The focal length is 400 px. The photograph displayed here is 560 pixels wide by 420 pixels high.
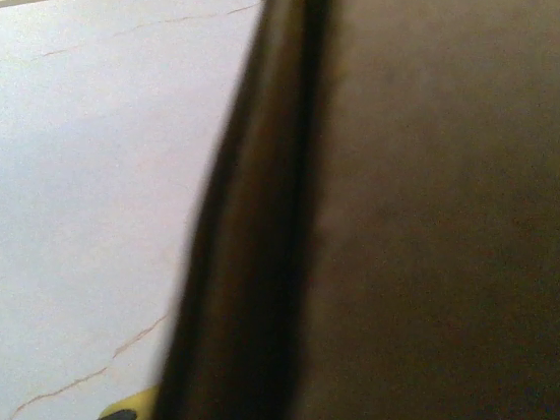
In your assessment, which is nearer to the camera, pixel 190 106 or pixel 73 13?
pixel 190 106

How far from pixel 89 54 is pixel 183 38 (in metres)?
0.065

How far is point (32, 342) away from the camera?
16.0cm

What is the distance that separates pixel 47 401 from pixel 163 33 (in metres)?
0.247

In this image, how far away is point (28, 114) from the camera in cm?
23.4

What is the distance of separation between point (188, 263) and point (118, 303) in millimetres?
35

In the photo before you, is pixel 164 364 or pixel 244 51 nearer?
pixel 164 364

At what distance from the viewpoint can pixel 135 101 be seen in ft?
0.812

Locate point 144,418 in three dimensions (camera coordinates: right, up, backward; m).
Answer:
(-0.021, -0.032, -0.061)

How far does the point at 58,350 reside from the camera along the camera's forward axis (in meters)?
0.159

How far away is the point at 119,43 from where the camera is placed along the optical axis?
28.0 centimetres

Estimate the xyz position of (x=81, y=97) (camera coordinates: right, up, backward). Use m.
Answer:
(-0.123, 0.070, -0.246)

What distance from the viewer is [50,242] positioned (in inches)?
7.37

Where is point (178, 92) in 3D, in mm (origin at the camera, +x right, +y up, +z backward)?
(-65, 75, -255)

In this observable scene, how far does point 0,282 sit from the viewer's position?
0.571 feet

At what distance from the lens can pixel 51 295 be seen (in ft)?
0.565

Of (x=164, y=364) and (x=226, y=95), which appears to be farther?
(x=226, y=95)

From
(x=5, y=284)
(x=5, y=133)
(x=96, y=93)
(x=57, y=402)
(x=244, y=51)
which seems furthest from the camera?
(x=244, y=51)

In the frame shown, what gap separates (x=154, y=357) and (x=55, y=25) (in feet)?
0.840

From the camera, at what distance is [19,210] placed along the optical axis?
196mm

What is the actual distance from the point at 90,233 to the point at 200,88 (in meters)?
0.119

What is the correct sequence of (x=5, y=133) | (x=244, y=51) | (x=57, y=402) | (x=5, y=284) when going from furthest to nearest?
(x=244, y=51), (x=5, y=133), (x=5, y=284), (x=57, y=402)

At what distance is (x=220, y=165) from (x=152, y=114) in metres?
0.058
